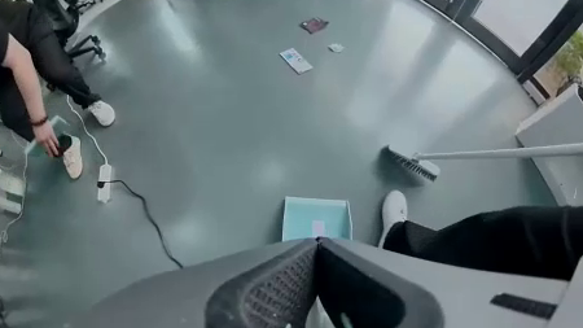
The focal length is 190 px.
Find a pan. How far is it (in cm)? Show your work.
Location: (318, 218)
Endpoints: (283, 218), (351, 218)
Size in pixels = 351 - 283 = 68 px
True size ≈ 26.6 cm
Depth = focal length × true size / size in pixels = 190 × 26.6 / 68 = 74.3 cm
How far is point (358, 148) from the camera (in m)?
0.884
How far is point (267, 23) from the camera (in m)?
1.254
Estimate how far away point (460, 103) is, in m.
1.071
